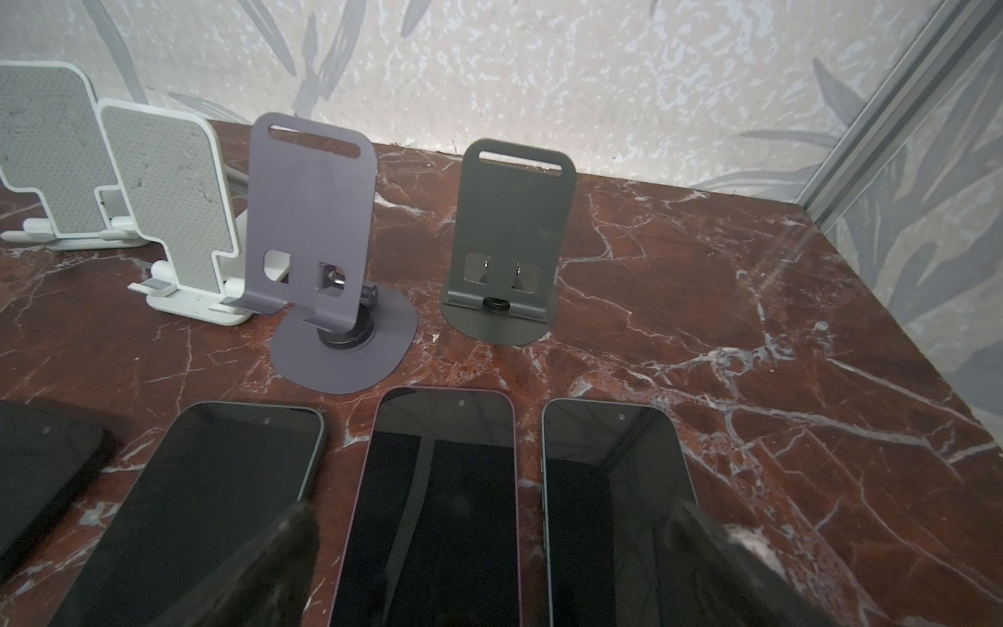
the grey phone stand at column 513, row 205 real-world length (m): 0.111
breadth of the grey phone stand at column 513, row 205 (m): 0.058
the grey phone stand at column 513, row 205 camera distance (m): 0.184
